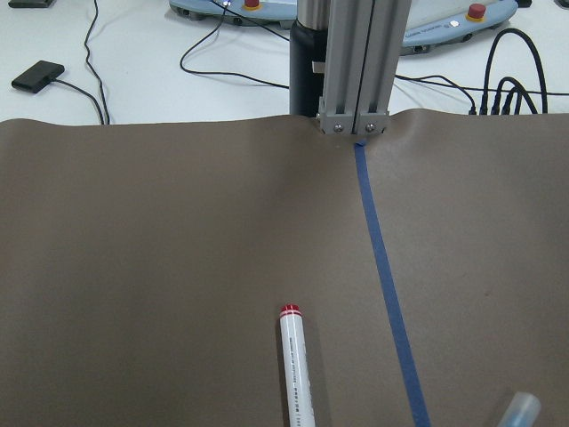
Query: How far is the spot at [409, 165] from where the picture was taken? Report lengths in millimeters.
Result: 403 millimeters
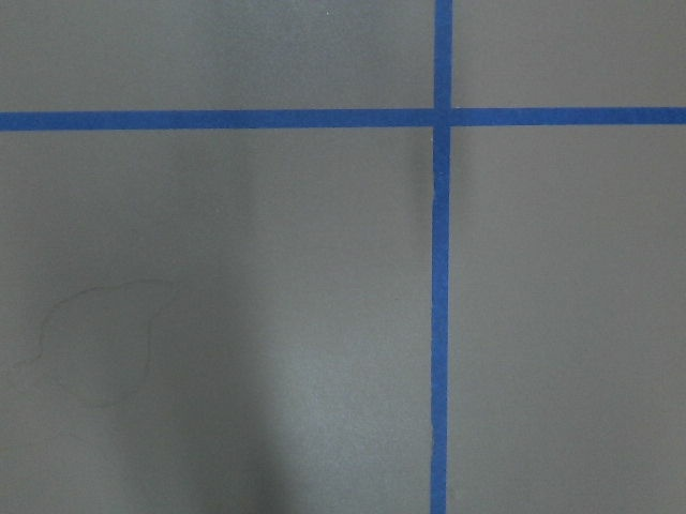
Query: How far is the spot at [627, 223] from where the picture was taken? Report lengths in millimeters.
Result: 296 millimeters
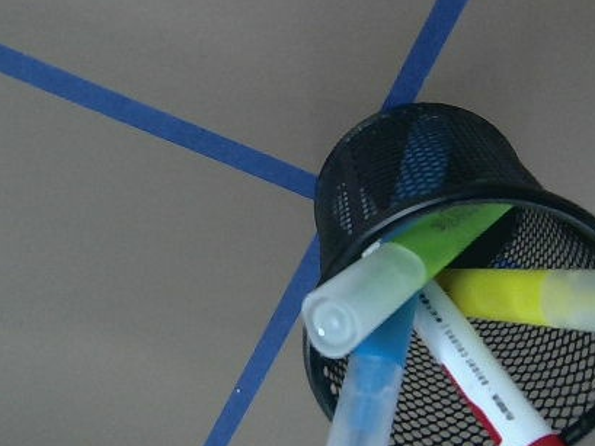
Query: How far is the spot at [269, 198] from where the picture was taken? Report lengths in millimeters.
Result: 264 millimeters
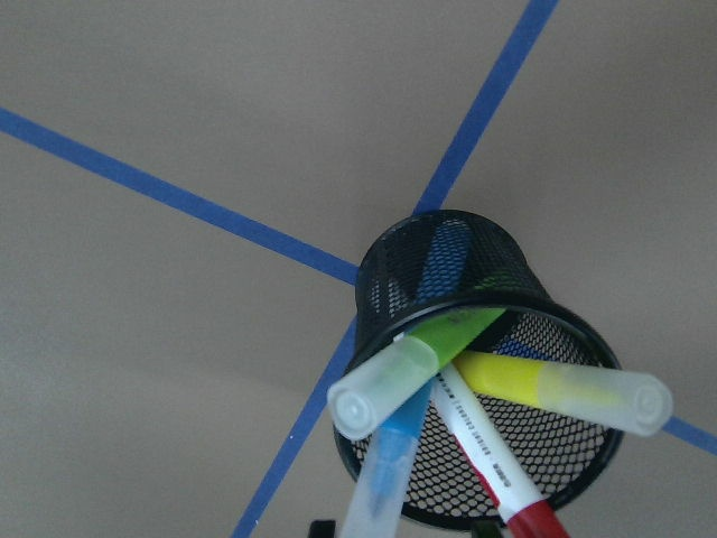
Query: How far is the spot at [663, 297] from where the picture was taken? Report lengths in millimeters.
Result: 245 millimeters
